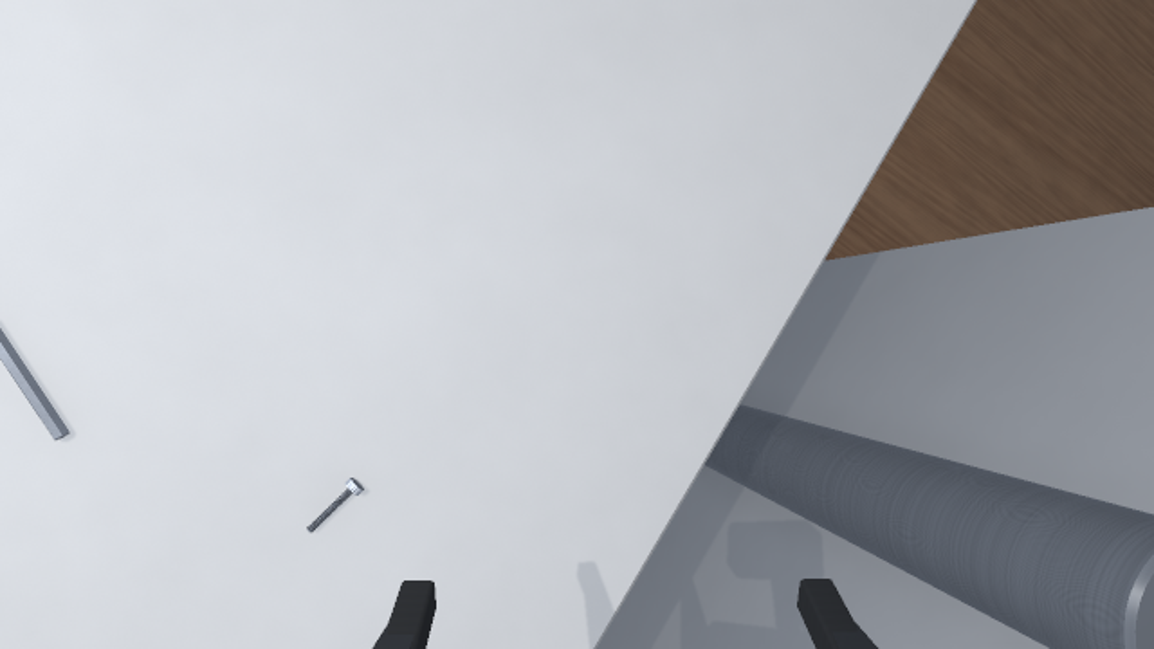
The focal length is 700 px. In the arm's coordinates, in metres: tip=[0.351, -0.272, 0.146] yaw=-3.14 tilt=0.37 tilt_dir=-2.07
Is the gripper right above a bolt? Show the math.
Bolt: at (338, 502)
Spot straight below the gripper: (525, 454)
Gap right in the image ~ -0.074 m
Gap up in the image ~ -0.015 m
Image right, in the arm's axes = (cos(yaw), sin(yaw)) = (cos(-3.14), sin(-3.14)) = (-1.000, -0.002)
Image up, in the arm's axes = (-sin(yaw), cos(yaw)) = (0.002, -1.000)
Move = gap right * image right + gap up * image up = -0.074 * (-1.000, -0.002) + (-0.015) * (0.002, -1.000) = (0.074, 0.015) m
Goal = tip + move = (0.351, -0.272) + (0.074, 0.015) = (0.425, -0.257) m
Distance to move = sqrt(0.074**2 + 0.015**2) = 0.076 m
Lined up (within 0.02 m)? 0.076 >= 0.02, so no
